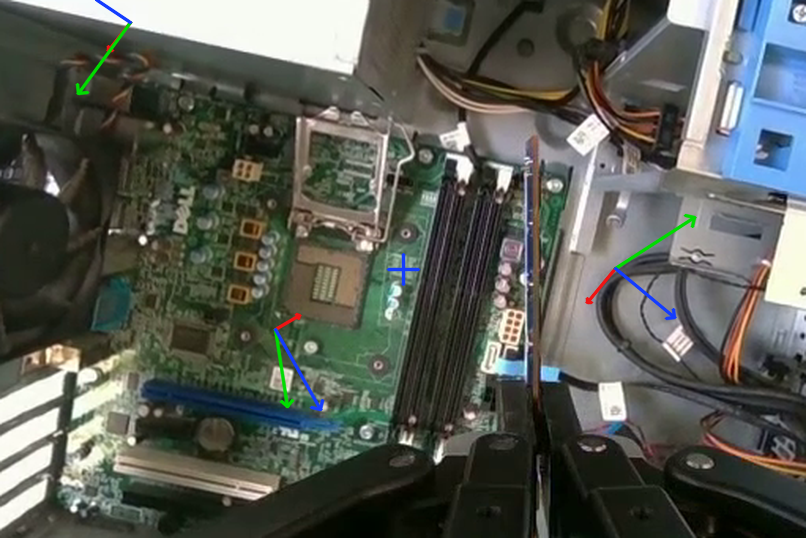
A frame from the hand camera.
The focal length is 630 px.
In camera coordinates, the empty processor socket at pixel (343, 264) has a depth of 339 millimeters.
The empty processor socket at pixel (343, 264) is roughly 40 millimeters across.
